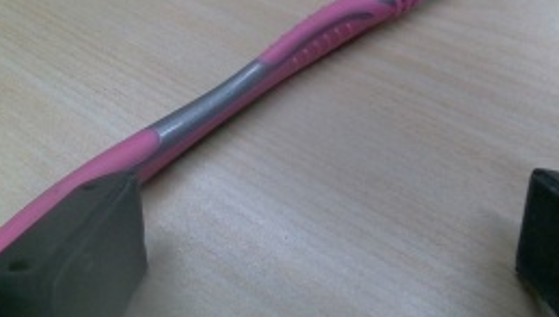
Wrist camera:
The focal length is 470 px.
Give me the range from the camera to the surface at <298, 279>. 10.1 cm
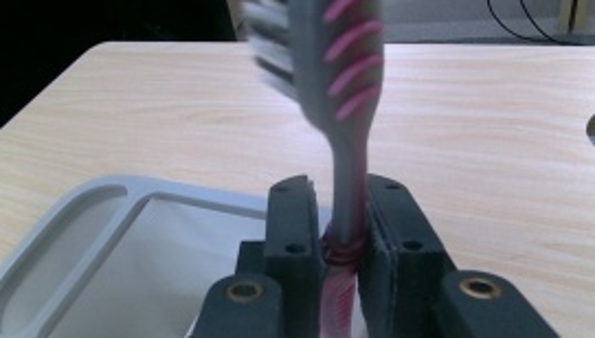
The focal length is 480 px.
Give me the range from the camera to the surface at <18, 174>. 43.1 cm
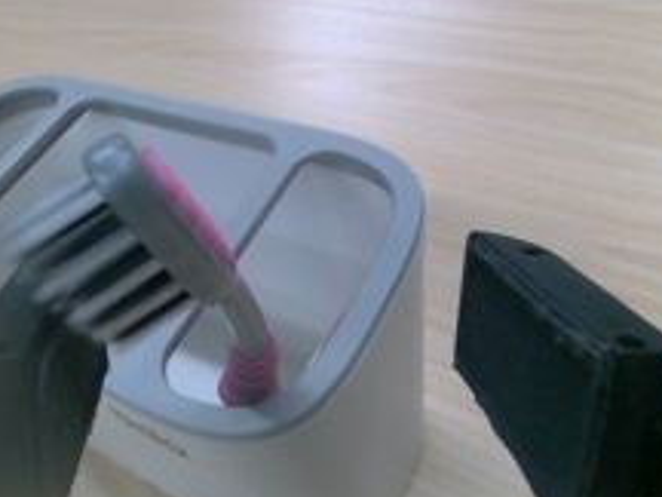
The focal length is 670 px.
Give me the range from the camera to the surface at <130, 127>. 19.4 cm
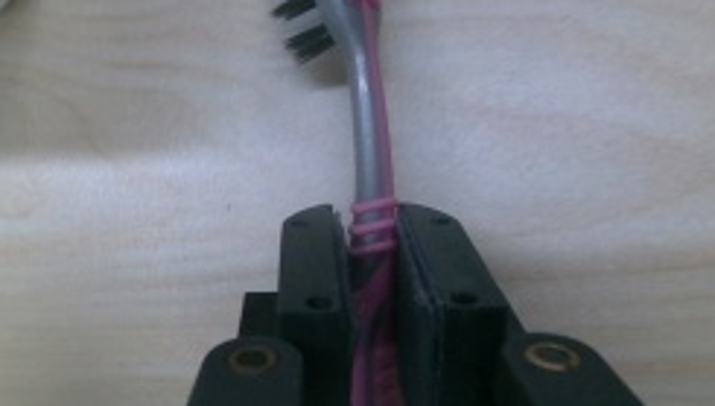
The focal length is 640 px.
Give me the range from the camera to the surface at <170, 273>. 12.3 cm
